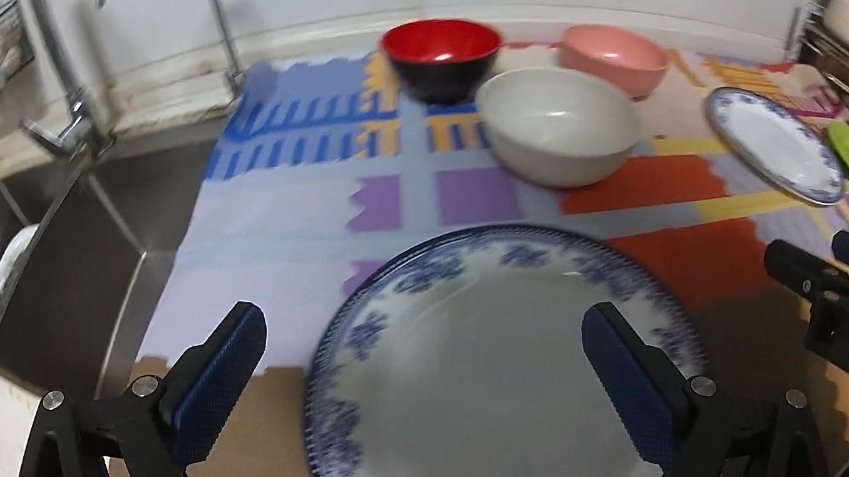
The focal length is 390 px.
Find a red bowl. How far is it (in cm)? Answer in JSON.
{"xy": [426, 62], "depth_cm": 29.8}
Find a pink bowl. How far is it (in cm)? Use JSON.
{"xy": [624, 48], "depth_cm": 38.3}
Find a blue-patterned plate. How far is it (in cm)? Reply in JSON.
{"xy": [471, 449], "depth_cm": 14.7}
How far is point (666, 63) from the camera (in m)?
0.325
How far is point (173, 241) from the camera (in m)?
0.480
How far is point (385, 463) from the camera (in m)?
0.141
